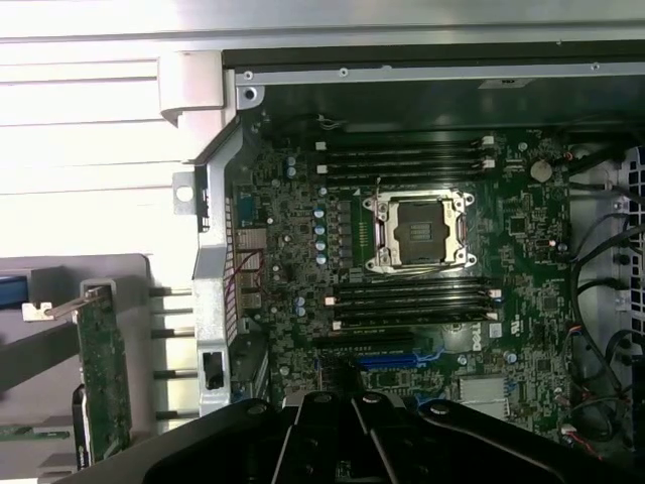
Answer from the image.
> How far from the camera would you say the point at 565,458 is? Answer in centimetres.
7.8 cm
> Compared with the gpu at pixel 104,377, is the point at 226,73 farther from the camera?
No
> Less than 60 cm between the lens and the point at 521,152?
Yes
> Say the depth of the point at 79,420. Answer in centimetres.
29.6 cm
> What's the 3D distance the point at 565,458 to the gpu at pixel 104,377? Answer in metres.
0.331 m
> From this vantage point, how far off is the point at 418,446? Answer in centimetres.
8.1 cm
